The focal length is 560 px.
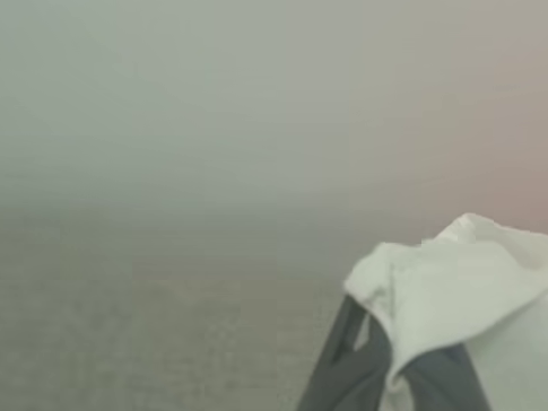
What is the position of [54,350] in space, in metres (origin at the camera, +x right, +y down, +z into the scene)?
(-0.095, 0.065, 0.272)

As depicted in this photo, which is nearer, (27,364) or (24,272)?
(27,364)

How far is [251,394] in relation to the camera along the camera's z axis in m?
0.25

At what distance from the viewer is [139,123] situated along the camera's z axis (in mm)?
463

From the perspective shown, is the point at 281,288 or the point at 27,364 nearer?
the point at 27,364

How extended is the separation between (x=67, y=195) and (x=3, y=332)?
0.828 ft

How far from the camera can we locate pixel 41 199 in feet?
1.74

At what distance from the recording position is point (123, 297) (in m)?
0.30

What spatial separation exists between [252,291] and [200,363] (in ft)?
0.19

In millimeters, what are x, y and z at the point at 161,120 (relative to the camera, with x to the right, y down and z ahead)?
(-82, -64, 458)

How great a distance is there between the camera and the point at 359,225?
47.0 centimetres

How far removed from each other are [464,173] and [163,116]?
23.5cm

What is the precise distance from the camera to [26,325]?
11.25 inches

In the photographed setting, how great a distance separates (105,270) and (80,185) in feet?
0.68

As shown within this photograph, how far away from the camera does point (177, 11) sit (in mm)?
406

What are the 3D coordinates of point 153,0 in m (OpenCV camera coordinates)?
(-0.077, -0.137, 0.406)

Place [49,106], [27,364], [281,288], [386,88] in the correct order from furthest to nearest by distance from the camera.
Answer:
[49,106] → [386,88] → [281,288] → [27,364]

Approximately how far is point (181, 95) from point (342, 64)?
0.12 metres

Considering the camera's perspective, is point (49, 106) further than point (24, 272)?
Yes

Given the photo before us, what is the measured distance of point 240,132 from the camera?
447mm

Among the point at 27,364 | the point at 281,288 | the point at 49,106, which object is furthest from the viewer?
the point at 49,106

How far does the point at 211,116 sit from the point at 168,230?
0.12 m

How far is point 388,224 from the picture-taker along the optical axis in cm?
46.2
